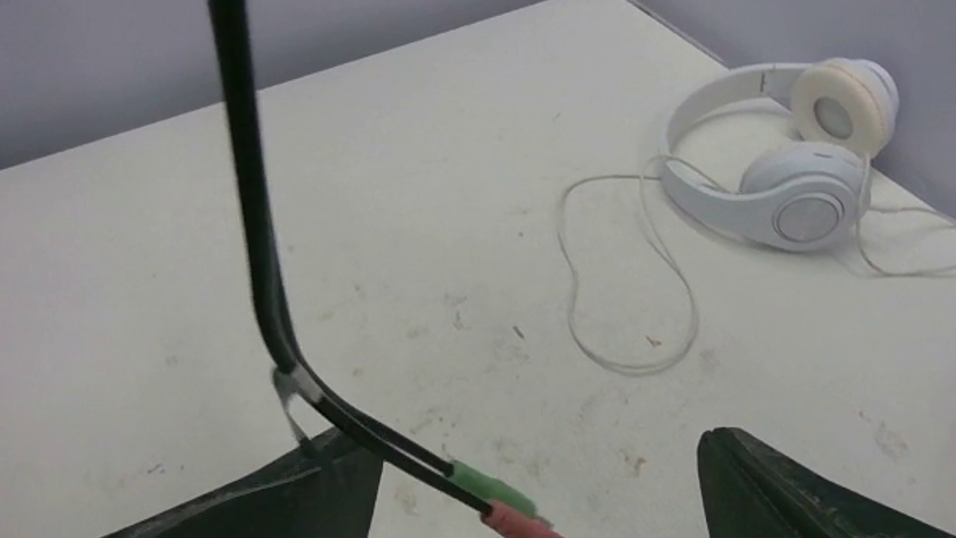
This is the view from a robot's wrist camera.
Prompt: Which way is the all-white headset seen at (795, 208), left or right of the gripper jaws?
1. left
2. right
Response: 2. right

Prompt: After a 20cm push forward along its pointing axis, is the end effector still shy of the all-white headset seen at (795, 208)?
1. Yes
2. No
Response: 1. Yes

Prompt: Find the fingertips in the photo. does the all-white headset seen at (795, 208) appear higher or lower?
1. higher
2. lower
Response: 1. higher

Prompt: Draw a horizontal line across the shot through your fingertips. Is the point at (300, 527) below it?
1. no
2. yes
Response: 2. yes

